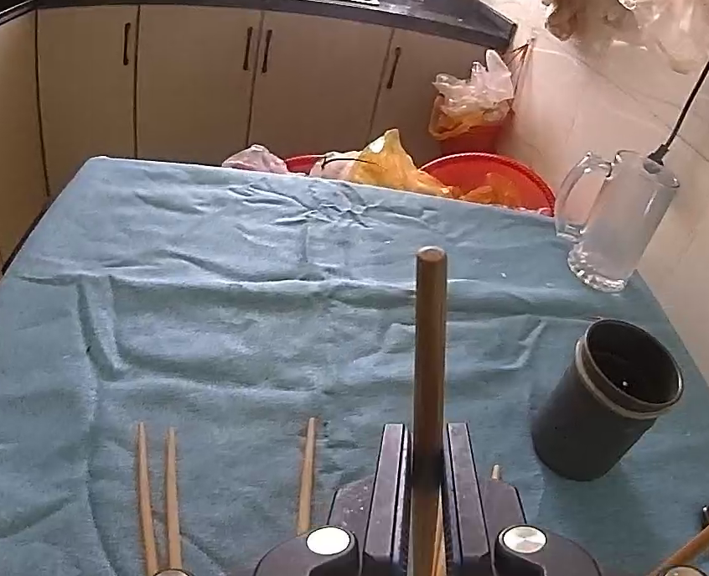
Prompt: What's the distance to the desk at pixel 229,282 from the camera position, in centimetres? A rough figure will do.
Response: 43 centimetres

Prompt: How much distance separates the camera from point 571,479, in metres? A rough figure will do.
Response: 0.34 metres

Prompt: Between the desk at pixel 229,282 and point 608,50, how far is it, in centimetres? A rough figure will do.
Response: 86 centimetres

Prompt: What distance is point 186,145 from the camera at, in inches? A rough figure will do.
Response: 59 inches

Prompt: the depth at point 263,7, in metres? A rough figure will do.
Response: 1.25 metres

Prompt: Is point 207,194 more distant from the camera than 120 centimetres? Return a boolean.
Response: false

